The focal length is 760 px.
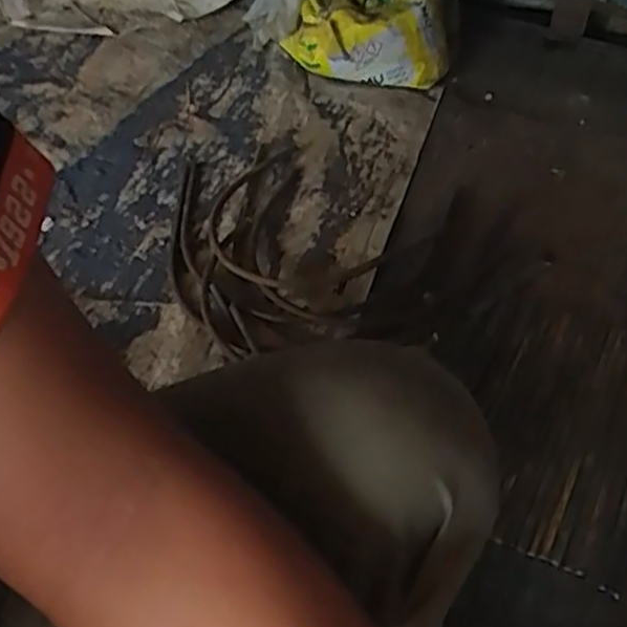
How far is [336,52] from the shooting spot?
55.70 inches

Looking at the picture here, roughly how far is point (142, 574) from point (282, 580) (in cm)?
4.8

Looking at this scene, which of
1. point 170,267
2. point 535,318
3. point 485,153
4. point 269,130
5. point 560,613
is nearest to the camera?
point 560,613

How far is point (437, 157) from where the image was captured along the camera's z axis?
1235 mm

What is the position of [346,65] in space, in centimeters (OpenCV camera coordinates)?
(6.2, -46.7, 140.9)

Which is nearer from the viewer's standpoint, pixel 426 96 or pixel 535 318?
pixel 535 318

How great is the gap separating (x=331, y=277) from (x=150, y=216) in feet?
1.04

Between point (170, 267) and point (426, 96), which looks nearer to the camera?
point (170, 267)

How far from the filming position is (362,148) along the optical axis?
1299mm

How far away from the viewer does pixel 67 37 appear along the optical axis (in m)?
1.51

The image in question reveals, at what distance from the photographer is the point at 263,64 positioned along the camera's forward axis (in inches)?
59.70

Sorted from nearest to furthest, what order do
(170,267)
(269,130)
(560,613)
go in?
(560,613) → (170,267) → (269,130)

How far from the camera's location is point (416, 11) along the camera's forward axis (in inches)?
56.08

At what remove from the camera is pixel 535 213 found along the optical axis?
112.2 cm

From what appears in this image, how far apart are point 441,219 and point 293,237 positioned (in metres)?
0.23

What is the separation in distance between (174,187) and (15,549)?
1015 mm

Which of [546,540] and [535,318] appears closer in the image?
[546,540]

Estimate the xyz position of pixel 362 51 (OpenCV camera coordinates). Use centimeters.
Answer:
(9.3, -49.7, 141.8)

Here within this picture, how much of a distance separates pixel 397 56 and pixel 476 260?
0.53 metres

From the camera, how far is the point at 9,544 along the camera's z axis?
26.0 centimetres

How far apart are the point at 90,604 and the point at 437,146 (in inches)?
43.55

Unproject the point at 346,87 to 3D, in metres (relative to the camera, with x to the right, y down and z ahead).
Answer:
(0.062, -0.421, 1.395)

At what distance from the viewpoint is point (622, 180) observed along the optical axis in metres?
1.14
